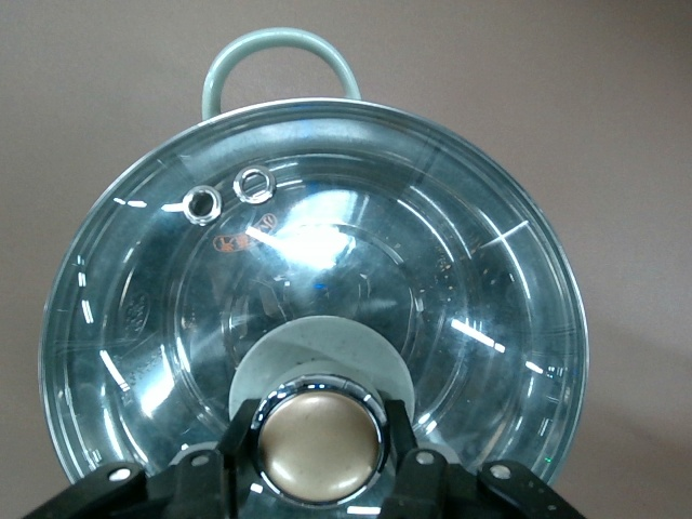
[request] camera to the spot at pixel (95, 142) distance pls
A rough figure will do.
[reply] 30 centimeters
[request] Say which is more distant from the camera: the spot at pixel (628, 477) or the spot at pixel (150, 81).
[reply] the spot at pixel (628, 477)
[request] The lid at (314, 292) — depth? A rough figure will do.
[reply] 25 centimeters
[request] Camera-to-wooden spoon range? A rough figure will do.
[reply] not in the image
